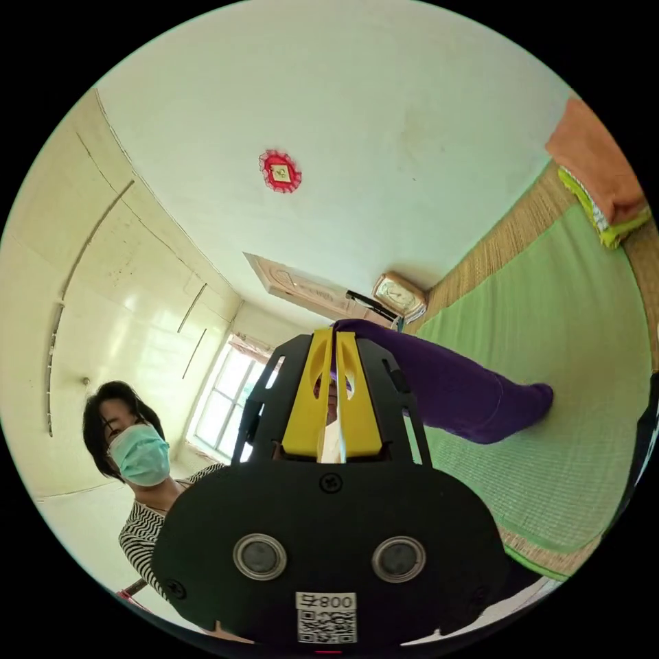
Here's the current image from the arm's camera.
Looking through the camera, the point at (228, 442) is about 3571 millimeters away.
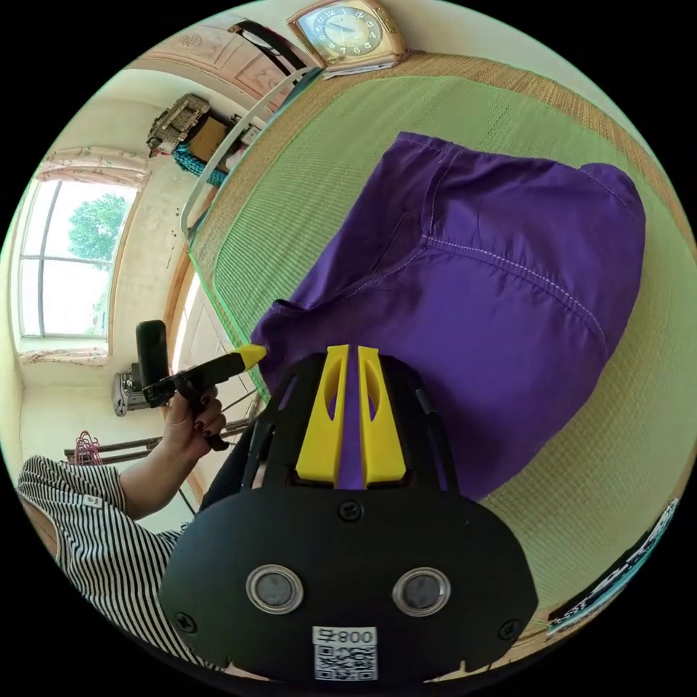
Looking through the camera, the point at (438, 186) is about 167 millimeters away.
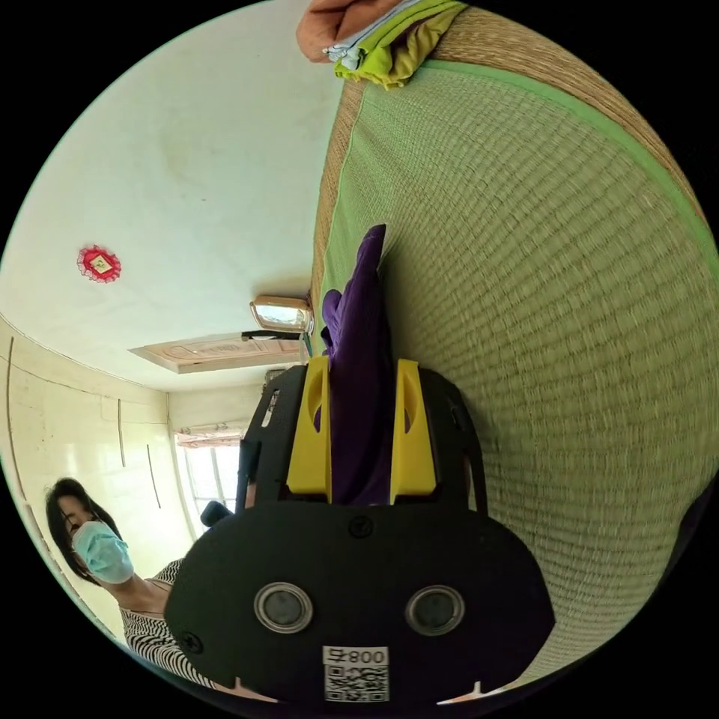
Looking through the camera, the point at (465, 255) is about 113 millimeters away.
